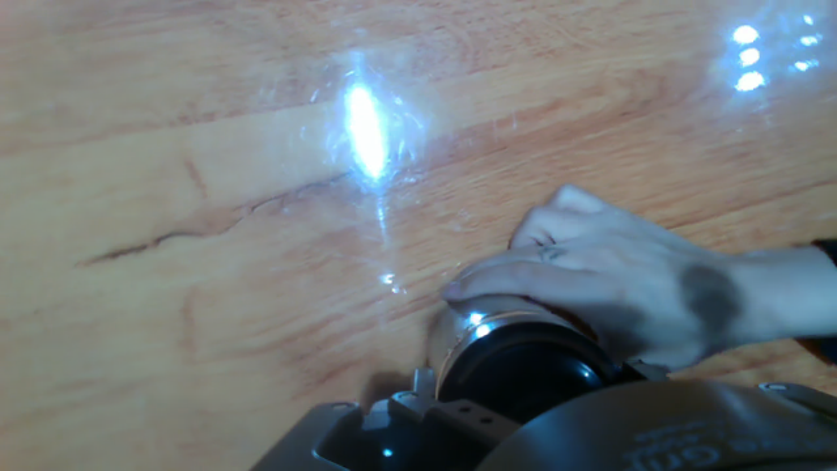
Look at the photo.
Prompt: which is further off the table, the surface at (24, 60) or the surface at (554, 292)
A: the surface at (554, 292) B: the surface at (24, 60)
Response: A: the surface at (554, 292)

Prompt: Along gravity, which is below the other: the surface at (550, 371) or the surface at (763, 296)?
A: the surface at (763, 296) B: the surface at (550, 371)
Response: A: the surface at (763, 296)

